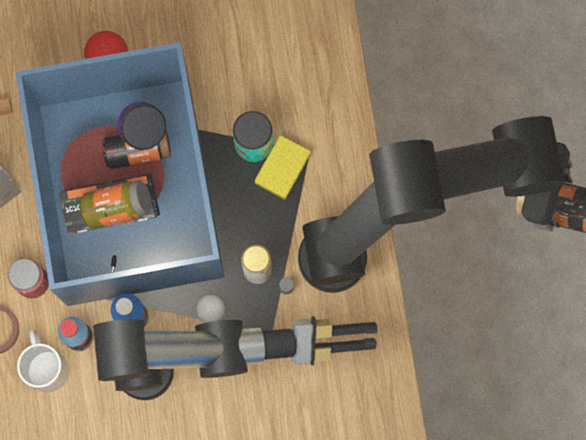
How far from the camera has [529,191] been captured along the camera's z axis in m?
2.57

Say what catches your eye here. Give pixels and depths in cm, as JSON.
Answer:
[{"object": "bottle", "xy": [75, 334], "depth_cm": 284.7}, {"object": "can", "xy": [141, 125], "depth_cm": 288.6}]

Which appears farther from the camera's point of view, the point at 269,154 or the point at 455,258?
the point at 455,258

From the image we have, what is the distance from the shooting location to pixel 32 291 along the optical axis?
114.98 inches

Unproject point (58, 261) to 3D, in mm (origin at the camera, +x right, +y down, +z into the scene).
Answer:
(-427, 75, 2899)

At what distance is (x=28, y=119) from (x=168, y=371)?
20.75 inches

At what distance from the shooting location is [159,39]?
3.09 meters

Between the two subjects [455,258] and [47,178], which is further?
[455,258]

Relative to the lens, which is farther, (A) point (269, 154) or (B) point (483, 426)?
(B) point (483, 426)

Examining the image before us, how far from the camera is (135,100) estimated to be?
120.74 inches

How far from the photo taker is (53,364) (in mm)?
2973

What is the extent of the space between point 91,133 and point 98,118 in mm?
80

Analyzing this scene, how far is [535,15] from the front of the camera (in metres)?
3.88

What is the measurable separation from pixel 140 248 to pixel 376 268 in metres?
0.45

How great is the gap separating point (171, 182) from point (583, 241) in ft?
3.90

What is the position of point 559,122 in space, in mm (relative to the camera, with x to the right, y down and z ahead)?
(642, -233, 3833)

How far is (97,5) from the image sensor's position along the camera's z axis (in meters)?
3.11

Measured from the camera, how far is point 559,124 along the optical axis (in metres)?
3.83
